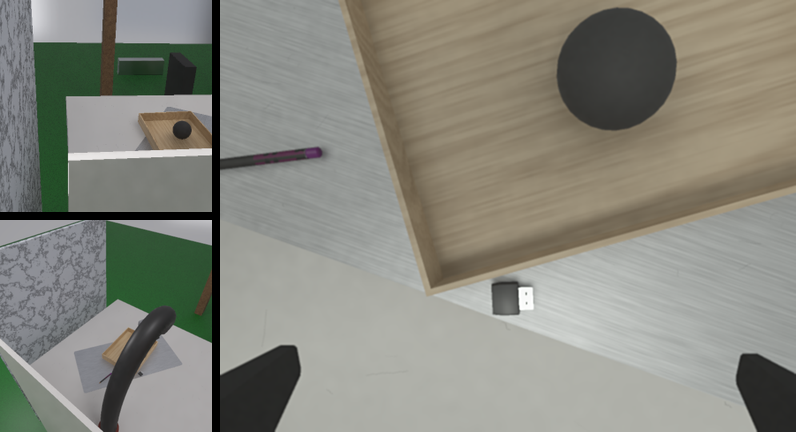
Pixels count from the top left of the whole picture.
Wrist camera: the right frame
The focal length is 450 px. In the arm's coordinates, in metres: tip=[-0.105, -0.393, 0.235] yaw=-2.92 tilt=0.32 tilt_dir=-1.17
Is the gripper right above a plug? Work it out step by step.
Plug: at (510, 298)
Going straight down, the gripper lands at: (533, 262)
Offset right in the picture ≈ -0.014 m
Offset up in the picture ≈ -0.028 m
Picture right, in the arm's axes = (cos(yaw), sin(yaw)) = (cos(-2.92), sin(-2.92)) = (-0.976, -0.220)
Picture up, in the arm's axes = (-sin(yaw), cos(yaw)) = (0.220, -0.976)
Move = offset right × picture right + offset up × picture up = -0.014 × (-0.976, -0.220) + (-0.028) × (0.220, -0.976) = (0.008, 0.030) m
New position = tip + move = (-0.105, -0.393) + (0.008, 0.030) = (-0.097, -0.363) m
Distance to move = √(0.008² + 0.030²) = 0.031 m
Lined up (within 0.02 m)? 0.031 ≥ 0.02, so no
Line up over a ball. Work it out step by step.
Ball: at (616, 69)
Going straight down, the gripper lands at: (533, 262)
Offset right in the picture ≈ 0.039 m
Offset up in the picture ≈ 0.100 m
Picture right, in the arm's axes = (cos(yaw), sin(yaw)) = (cos(-2.92), sin(-2.92)) = (-0.976, -0.220)
Picture up, in the arm's axes = (-sin(yaw), cos(yaw)) = (0.220, -0.976)
Move = offset right × picture right + offset up × picture up = 0.039 × (-0.976, -0.220) + 0.100 × (0.220, -0.976) = (-0.016, -0.106) m
New position = tip + move = (-0.105, -0.393) + (-0.016, -0.106) = (-0.121, -0.499) m
Distance to move = √((-0.016)² + (-0.106)²) = 0.107 m
Lined up before the move (within 0.02 m)? 0.107 ≥ 0.02, so no
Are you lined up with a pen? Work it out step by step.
Pen: at (270, 158)
Going straight down, the gripper lands at: (533, 262)
Offset right in the picture ≈ -0.175 m
Offset up in the picture ≈ 0.061 m
Picture right, in the arm's axes = (cos(yaw), sin(yaw)) = (cos(-2.92), sin(-2.92)) = (-0.976, -0.220)
Picture up, in the arm's axes = (-sin(yaw), cos(yaw)) = (0.220, -0.976)
Move = offset right × picture right + offset up × picture up = -0.175 × (-0.976, -0.220) + 0.061 × (0.220, -0.976) = (0.184, -0.021) m
New position = tip + move = (-0.105, -0.393) + (0.184, -0.021) = (0.079, -0.414) m
Distance to move = √(0.184² + (-0.021)²) = 0.185 m
Lined up (within 0.02 m)? 0.185 ≥ 0.02, so no
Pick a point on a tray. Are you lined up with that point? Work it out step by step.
Tray: at (542, 167)
Going straight down, the gripper lands at: (533, 262)
Offset right in the picture ≈ 0.004 m
Offset up in the picture ≈ 0.057 m
Picture right, in the arm's axes = (cos(yaw), sin(yaw)) = (cos(-2.92), sin(-2.92)) = (-0.976, -0.220)
Picture up, in the arm's axes = (-sin(yaw), cos(yaw)) = (0.220, -0.976)
Move = offset right × picture right + offset up × picture up = 0.004 × (-0.976, -0.220) + 0.057 × (0.220, -0.976) = (0.009, -0.057) m
New position = tip + move = (-0.105, -0.393) + (0.009, -0.057) = (-0.096, -0.450) m
Distance to move = √(0.009² + (-0.057)²) = 0.058 m
Lined up (within 0.02 m)? 0.058 ≥ 0.02, so no
